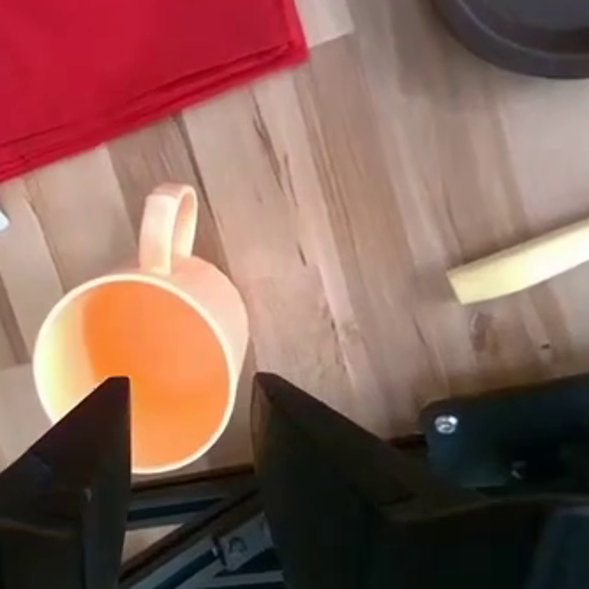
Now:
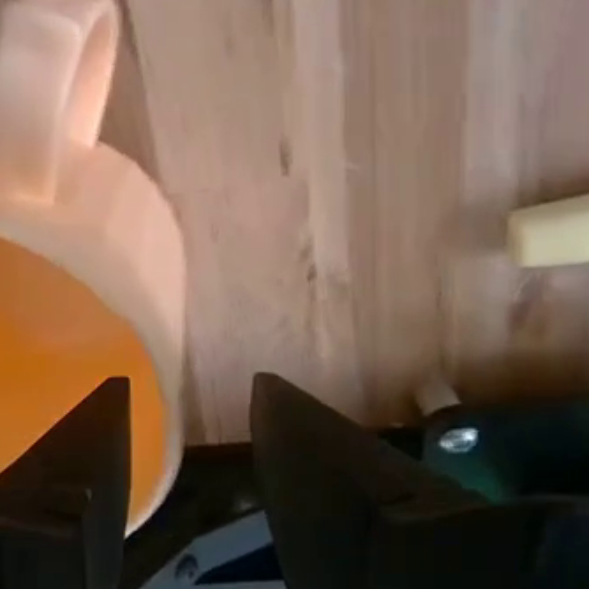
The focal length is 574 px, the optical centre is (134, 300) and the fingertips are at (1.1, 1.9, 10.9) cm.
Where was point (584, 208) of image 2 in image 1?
[487, 263]
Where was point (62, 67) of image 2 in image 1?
[168, 218]
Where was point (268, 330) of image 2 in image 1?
[311, 366]
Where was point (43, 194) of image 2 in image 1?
[164, 269]
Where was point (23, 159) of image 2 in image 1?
[154, 255]
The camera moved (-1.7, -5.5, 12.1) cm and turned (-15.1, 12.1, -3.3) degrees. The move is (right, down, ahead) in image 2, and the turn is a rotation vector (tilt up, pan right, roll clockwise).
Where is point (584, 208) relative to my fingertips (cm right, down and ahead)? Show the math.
In image 1: (487, 263)
Lens distortion: small
Corrected for the turn = (487, 263) rotated by (15.1, -12.1, 3.3) degrees = (354, 133)
Disparity in x = 354 - 584 = -230 px
Pixels from centre = 354 - 134 = 220 px
Depth = (focal length * move right - pixels from centre * move ahead) / disparity = (574 * (-1.7) - 220 * 12.1) / (-230) = (-975.8 - 2662) / (-230) = -3637.8 / (-230) = 15.8 cm
Right of the camera ~ 12.6 cm
Down from the camera ~ -2.6 cm
Offset = (right, down, depth) - fingertips = (12.6, -2.6, 15.8) - (1.1, 1.9, 10.9) = (11.5, -4.5, 4.9) cm
Would closing now pinch that exact spot? no
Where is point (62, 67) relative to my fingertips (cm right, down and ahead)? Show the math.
In image 1: (168, 218)
Lens distortion: small, but there's too little parallax to triangulate reliably
Estimated depth ~ 9.4 cm
Right of the camera = (x - centre x) * depth / focal length = (62 - 134) * 9.4 / 574 = -1.2 cm
Down from the camera = (y - centre y) * depth / focal length = (67 - 300) * 9.4 / 574 = -3.8 cm
Offset = (right, down, depth) - fingertips = (-1.2, -3.8, 9.4) - (1.1, 1.9, 10.9) = (-2.3, -5.7, -1.5) cm
Would closing now pinch that exact spot? no
